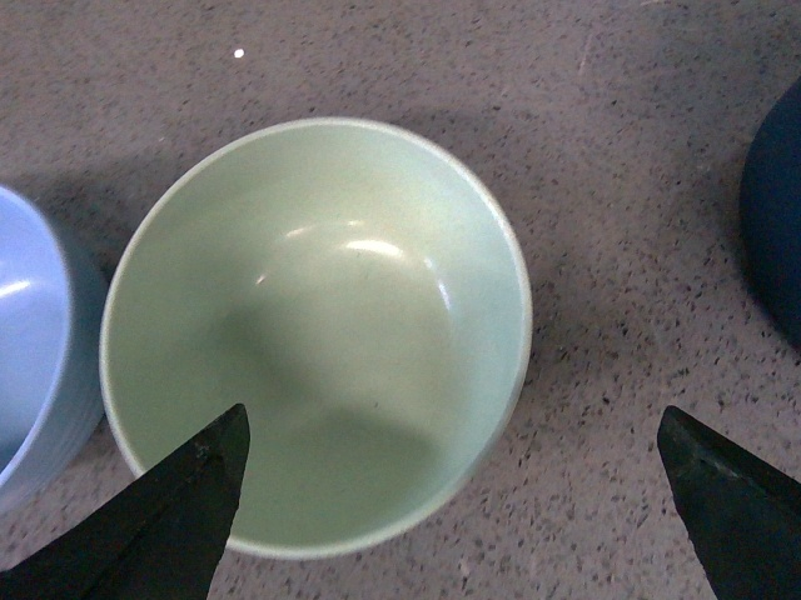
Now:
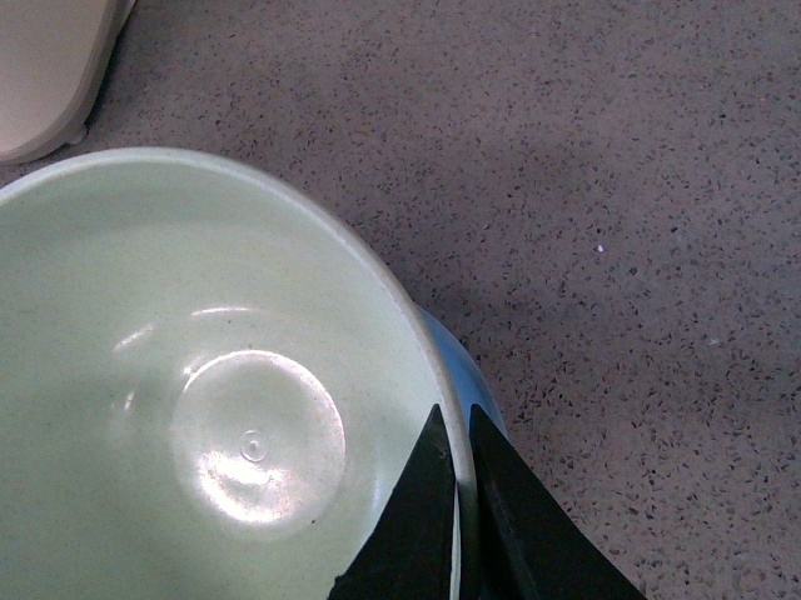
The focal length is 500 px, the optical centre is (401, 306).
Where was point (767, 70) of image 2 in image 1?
out of view
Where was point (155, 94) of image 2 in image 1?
out of view
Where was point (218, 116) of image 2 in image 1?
out of view
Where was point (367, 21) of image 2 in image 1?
out of view
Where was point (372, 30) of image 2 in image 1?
out of view
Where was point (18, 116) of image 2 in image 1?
out of view
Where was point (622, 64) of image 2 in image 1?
out of view
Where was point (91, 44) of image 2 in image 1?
out of view
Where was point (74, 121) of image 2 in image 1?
out of view
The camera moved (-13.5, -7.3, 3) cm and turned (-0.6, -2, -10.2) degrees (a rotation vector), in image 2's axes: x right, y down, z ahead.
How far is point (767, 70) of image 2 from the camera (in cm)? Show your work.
In image 1: out of view, so can't triangulate
Depth ≈ 21.0 cm
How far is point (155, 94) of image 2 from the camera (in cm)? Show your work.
In image 1: out of view, so can't triangulate
Depth ≈ 25.7 cm
